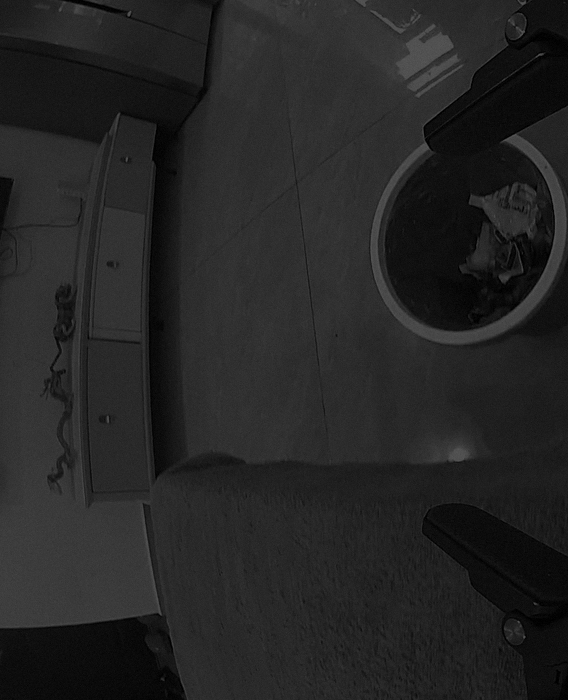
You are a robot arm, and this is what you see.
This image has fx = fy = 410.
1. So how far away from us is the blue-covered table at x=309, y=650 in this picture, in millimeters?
243 mm
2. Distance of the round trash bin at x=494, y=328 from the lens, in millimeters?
356 mm
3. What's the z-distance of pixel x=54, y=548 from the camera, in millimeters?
1411 mm
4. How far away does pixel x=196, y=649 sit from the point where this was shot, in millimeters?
394 mm
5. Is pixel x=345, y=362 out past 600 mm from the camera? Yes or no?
yes
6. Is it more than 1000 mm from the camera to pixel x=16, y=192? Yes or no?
yes
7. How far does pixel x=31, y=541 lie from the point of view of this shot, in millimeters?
1360 mm
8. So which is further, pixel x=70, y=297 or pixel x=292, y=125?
pixel x=70, y=297
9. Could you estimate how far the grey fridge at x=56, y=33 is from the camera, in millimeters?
1221 mm
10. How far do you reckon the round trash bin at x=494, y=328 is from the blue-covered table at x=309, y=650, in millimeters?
326 mm
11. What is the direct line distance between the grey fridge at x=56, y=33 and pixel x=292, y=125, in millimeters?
1326 mm
